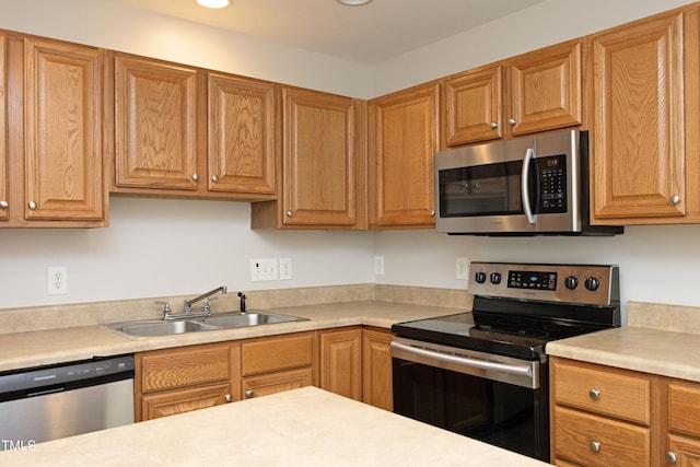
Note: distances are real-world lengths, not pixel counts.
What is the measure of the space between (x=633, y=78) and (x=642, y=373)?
1075 mm

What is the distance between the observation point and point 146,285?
2781 mm

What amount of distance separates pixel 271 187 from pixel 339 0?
0.95 meters

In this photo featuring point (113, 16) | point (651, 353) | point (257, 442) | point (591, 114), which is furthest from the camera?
point (113, 16)

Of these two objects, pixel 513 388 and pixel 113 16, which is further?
pixel 113 16

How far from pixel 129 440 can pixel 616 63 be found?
2073 mm

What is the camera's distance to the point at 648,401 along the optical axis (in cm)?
179

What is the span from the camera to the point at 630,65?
6.97ft

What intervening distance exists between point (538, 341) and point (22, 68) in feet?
7.30

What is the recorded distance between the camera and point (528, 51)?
2674 mm

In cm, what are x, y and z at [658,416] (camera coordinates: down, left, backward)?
(57, -96, -177)

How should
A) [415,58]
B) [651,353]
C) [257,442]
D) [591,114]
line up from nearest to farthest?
[257,442]
[651,353]
[591,114]
[415,58]

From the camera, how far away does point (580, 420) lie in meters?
1.95

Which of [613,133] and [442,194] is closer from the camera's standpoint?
[613,133]

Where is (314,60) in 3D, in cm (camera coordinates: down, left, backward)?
(-104, 21, -341)

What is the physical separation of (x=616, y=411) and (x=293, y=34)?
2.39 m

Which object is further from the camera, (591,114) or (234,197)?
(234,197)

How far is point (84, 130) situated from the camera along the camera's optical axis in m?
2.32

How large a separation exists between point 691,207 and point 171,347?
199 cm

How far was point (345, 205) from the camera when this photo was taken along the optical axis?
10.3 feet

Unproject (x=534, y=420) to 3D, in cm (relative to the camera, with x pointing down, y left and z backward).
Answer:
(67, -66, -204)

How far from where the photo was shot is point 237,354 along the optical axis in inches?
96.3

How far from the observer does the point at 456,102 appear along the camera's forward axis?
2.75 metres
